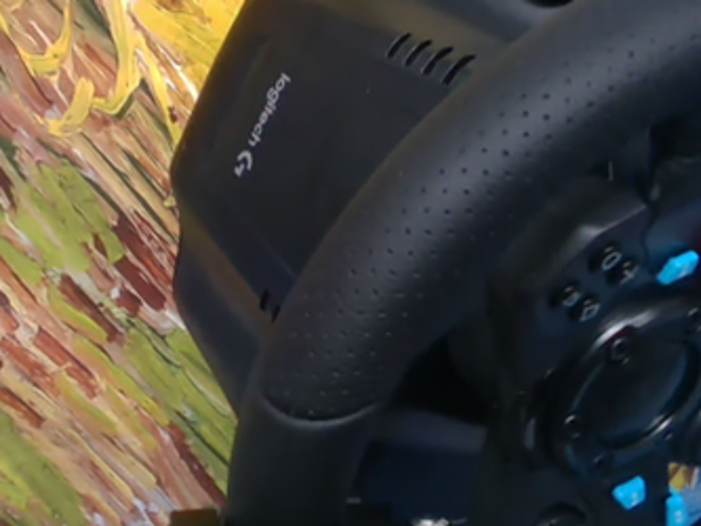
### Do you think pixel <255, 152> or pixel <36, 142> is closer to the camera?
pixel <255, 152>

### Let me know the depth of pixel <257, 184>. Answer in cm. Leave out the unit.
36.8

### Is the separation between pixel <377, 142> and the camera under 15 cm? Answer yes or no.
no

